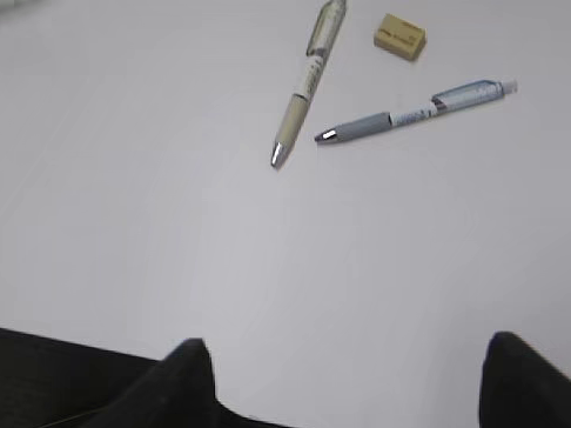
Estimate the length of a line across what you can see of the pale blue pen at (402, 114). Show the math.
Physical size: about 14.6 cm
Opposite edges: (315, 139), (516, 82)
Size in the image = sqrt((516 - 315)^2 + (139 - 82)^2) = 209 px
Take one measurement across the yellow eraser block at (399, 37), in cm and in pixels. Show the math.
Physical size: about 3.3 cm
Opposite edges: (379, 28), (422, 48)
Size in the image = sqrt((422 - 379)^2 + (48 - 28)^2) = 47 px
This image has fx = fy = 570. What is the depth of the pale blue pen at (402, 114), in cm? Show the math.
Distance from the camera = focal length * physical size / size in the image = 570 * 14.6 / 209 = 39.8 cm
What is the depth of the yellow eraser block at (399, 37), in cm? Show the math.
Distance from the camera = focal length * physical size / size in the image = 570 * 3.3 / 47 = 40.0 cm
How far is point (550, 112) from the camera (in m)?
0.40
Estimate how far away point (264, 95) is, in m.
0.41
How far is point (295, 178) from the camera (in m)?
0.40
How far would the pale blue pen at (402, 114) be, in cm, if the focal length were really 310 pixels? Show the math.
Distance from the camera = focal length * physical size / size in the image = 310 * 14.6 / 209 = 21.7 cm
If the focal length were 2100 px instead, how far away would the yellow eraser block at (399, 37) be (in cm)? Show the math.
Distance from the camera = focal length * physical size / size in the image = 2100 * 3.3 / 47 = 147.4 cm
